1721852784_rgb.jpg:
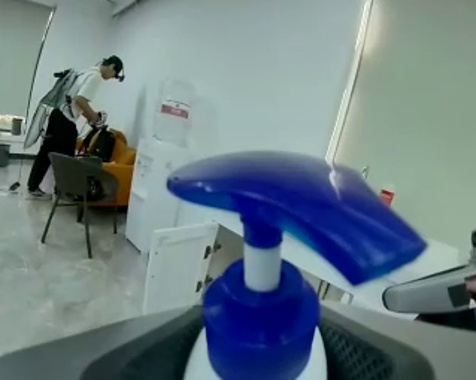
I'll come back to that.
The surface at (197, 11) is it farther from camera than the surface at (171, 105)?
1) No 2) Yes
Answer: 2
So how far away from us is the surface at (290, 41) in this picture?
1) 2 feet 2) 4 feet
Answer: 2
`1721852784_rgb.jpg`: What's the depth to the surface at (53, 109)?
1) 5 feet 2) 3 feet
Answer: 1
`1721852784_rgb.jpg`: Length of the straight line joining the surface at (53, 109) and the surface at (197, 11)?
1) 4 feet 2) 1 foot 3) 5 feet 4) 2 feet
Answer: 3
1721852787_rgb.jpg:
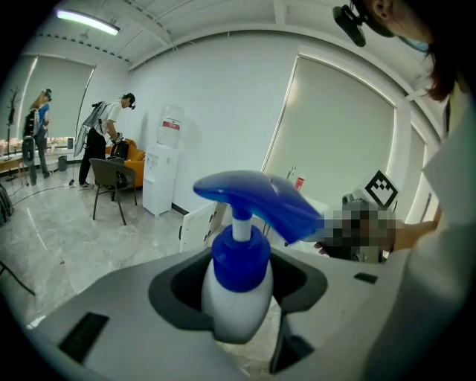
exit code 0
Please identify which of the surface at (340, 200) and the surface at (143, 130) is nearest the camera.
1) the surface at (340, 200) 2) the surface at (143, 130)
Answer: 1
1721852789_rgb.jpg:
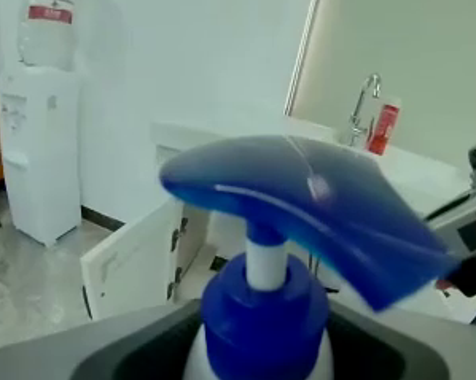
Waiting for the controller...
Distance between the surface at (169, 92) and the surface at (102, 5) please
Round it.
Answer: 2 feet
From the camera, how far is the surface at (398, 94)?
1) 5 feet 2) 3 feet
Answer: 2
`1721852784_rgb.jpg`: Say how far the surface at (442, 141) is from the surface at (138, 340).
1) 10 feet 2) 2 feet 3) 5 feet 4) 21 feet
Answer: 3
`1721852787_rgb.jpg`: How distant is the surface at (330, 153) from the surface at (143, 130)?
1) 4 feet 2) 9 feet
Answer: 2
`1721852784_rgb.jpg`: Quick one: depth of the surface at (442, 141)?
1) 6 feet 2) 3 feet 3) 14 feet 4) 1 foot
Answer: 2
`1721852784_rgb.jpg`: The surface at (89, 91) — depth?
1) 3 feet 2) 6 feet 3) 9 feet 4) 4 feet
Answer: 2
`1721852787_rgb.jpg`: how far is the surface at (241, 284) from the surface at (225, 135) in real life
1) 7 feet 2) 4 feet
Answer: 2
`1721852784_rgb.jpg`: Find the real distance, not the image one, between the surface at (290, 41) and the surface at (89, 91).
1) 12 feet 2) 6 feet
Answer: 2
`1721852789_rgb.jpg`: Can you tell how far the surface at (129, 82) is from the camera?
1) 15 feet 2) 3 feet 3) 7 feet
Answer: 2
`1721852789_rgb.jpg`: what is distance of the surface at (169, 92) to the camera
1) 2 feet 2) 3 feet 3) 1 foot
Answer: 2
